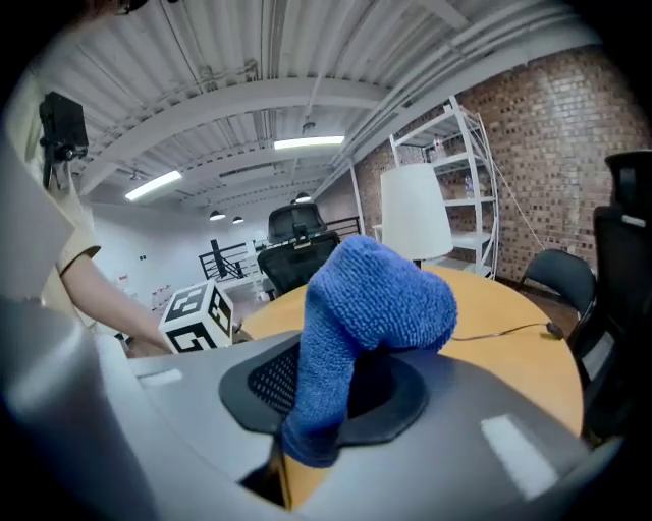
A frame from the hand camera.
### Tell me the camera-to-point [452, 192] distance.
about 1.59 m

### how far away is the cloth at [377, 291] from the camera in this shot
about 0.06 m

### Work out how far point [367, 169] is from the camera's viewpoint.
about 3.11 m

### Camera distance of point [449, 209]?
about 1.70 m

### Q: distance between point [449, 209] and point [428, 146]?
about 0.93 m

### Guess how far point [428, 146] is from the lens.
about 1.62 m

